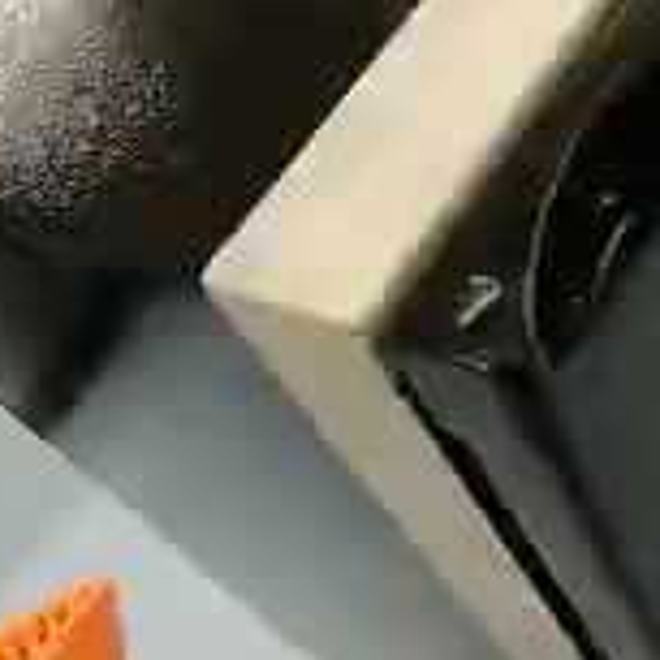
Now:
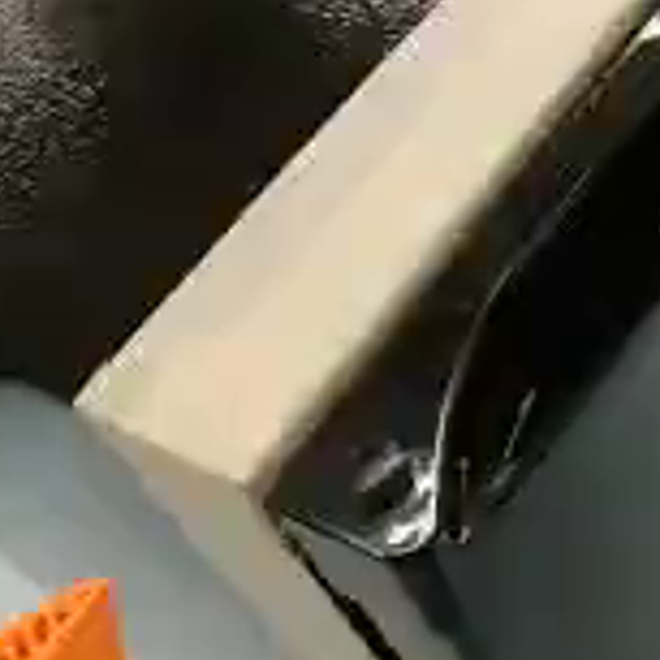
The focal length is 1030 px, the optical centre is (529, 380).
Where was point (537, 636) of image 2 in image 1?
[632, 469]
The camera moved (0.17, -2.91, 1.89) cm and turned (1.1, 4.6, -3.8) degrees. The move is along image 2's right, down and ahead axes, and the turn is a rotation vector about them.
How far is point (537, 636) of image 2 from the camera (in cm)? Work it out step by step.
In image 1: (632, 469)
Lens distortion: small
Corrected for the turn = (632, 469) rotated by (-1.1, -4.6, 3.8) degrees = (542, 492)
Shift in y = 492 - 636 = -144 px
Pixels from centre = 492 - 380 = 112 px
Depth = (focal length * move down - pixels from centre * move ahead) / shift = (1030 * (-2.91) - 112 * 1.89) / (-144) = (-2997.3 - 211.68) / (-144) = -3208.98 / (-144) = 22.3 cm
